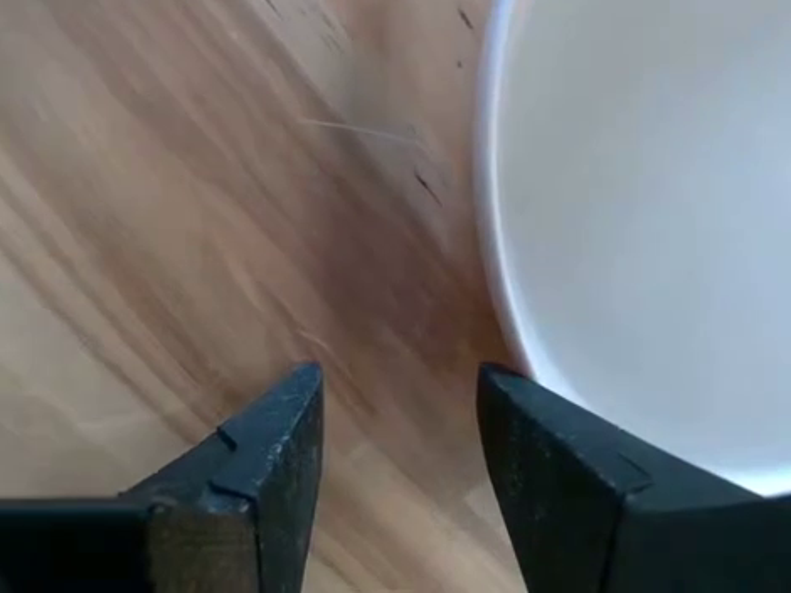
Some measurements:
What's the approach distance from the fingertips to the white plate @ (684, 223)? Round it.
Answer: 2 cm in the pointing direction.
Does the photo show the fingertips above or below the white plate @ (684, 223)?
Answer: In the photo, the fingertips are below the white plate @ (684, 223).
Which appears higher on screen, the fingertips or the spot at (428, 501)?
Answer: In the camera image, the fingertips appear higher than the spot at (428, 501).
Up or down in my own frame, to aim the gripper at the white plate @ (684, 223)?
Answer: Go up.
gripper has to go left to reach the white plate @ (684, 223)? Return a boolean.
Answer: false
